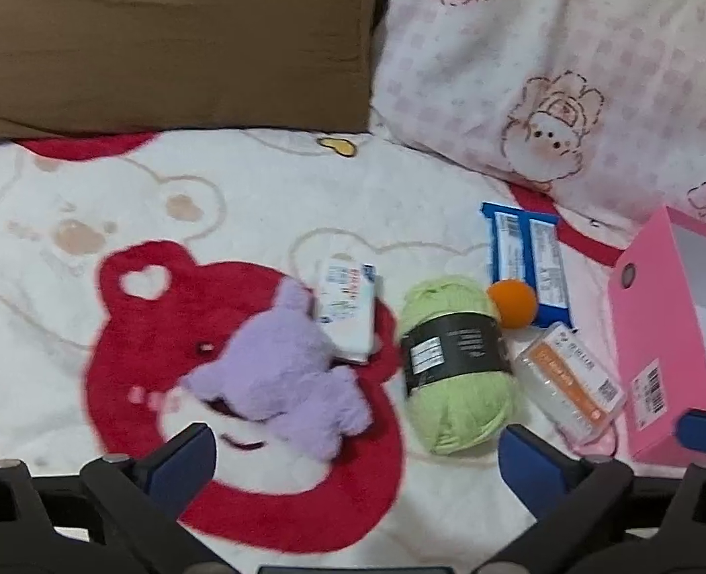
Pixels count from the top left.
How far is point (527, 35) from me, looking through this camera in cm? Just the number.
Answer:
41.7
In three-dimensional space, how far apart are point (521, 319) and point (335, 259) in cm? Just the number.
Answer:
15.5
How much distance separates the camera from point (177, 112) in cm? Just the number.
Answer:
43.5
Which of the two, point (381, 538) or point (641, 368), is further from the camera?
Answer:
point (641, 368)
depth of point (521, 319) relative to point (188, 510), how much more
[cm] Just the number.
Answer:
11.1
